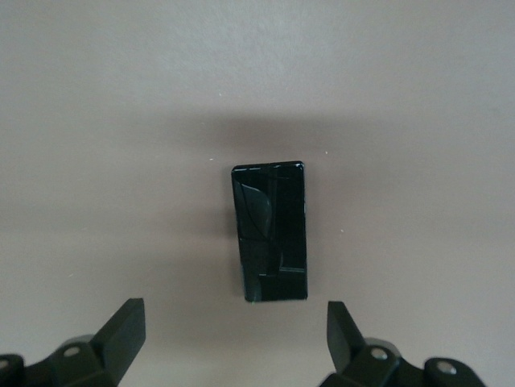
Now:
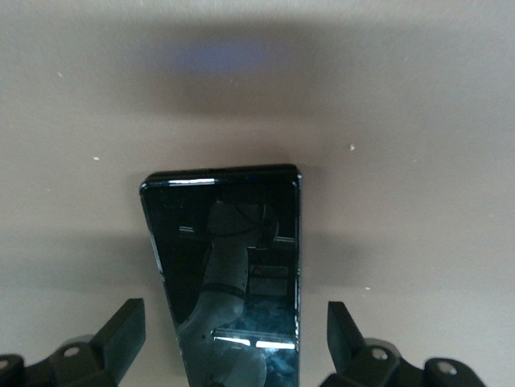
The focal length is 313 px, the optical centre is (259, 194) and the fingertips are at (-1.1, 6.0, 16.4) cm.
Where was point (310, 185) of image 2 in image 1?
[309, 172]
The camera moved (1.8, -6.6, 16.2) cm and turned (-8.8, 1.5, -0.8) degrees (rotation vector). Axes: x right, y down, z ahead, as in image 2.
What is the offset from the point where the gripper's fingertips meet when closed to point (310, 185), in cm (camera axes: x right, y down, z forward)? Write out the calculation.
Match in image 1: (309, 172)
Lens distortion: small
Corrected for the turn = (309, 172) rotated by (8.8, -1.5, 0.8) degrees = (302, 124)
Parallax in y = 124 - 185 = -61 px
Pixels from centre = 124 - 194 = -70 px
Depth = (focal length × move down - pixels from centre × move ahead) / parallax = (313 × (-6.6) - (-70) × 16.2) / (-61) = (-2065.8 - (-1134)) / (-61) = -931.8 / (-61) = 15.3 cm
Right of the camera = (x - centre x) × depth / focal length = (310 - 259) × 15.3 / 313 = 2.5 cm
Down from the camera = (y - centre y) × depth / focal length = (185 - 194) × 15.3 / 313 = -0.4 cm
From the fingertips = (right, down, depth) - fingertips = (2.5, -0.4, 15.3) - (-1.1, 6.0, 16.4) = (3.6, -6.4, -1.1) cm
Between the fingers? no
